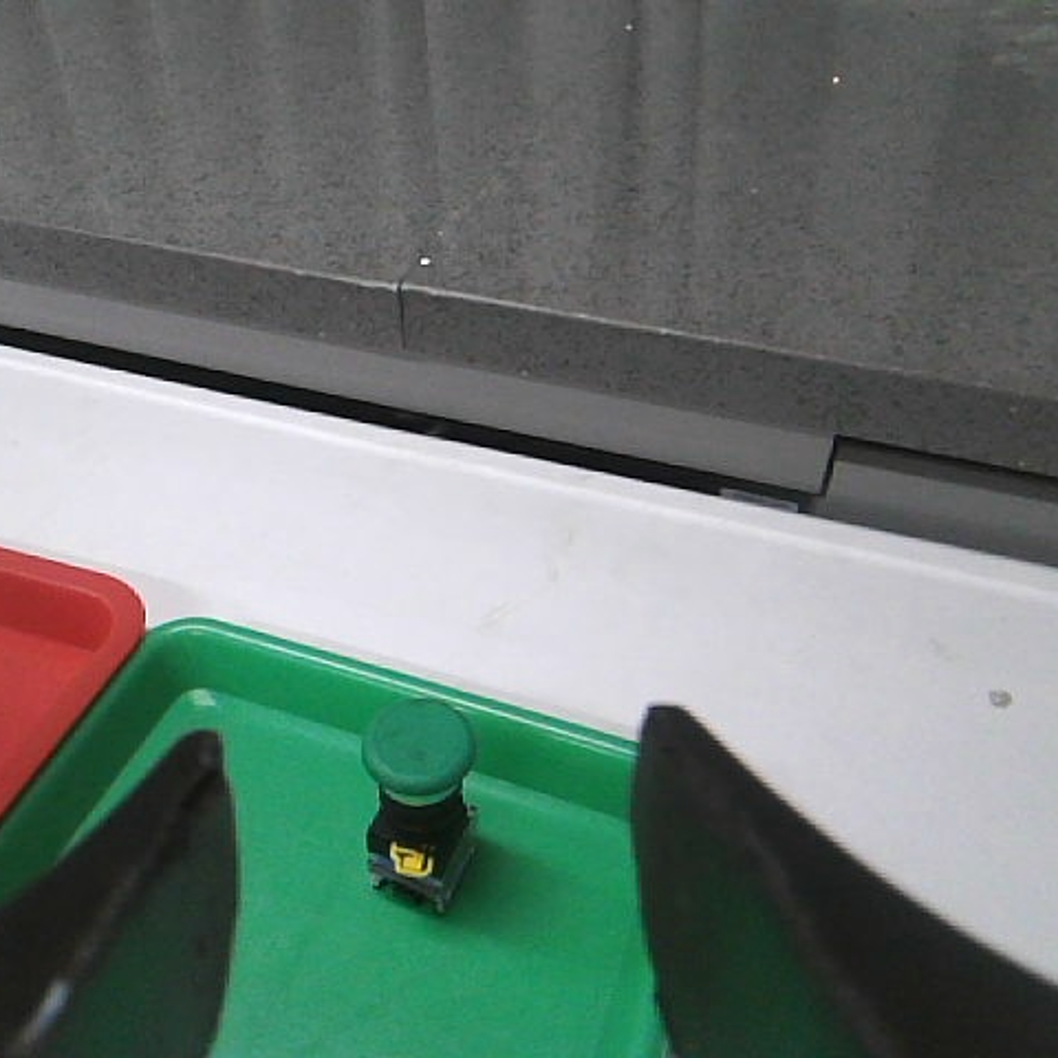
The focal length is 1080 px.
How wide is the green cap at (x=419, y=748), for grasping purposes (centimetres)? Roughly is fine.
The green cap at (x=419, y=748): about 4 centimetres.

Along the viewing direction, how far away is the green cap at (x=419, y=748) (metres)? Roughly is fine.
0.36 metres from the camera.

